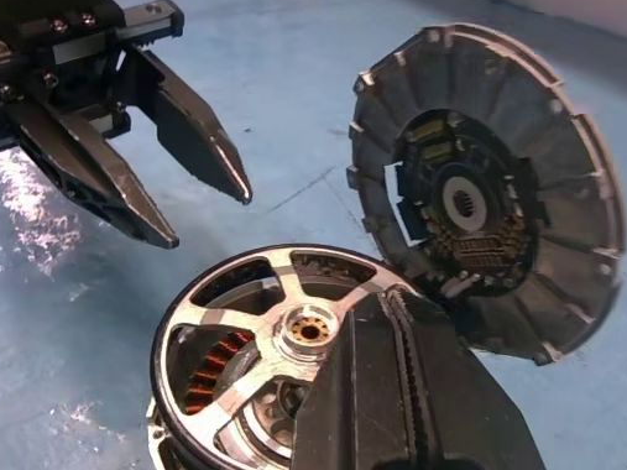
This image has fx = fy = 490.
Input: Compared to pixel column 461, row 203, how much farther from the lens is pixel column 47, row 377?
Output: Roughly 1.8 inches.
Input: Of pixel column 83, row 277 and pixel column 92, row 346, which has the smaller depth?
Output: Pixel column 92, row 346.
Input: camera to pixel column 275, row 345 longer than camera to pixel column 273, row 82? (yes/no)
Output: No.
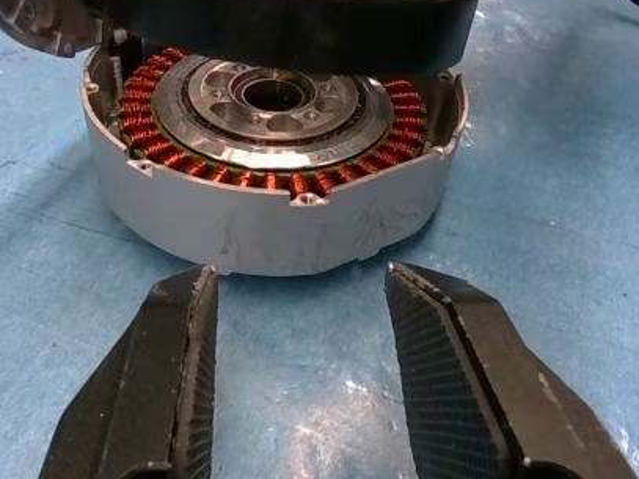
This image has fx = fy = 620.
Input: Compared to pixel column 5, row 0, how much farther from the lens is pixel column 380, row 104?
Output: Roughly 1.6 inches.
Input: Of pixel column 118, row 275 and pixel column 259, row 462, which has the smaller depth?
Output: Pixel column 259, row 462.
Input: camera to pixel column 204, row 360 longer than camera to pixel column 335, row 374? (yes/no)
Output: No.
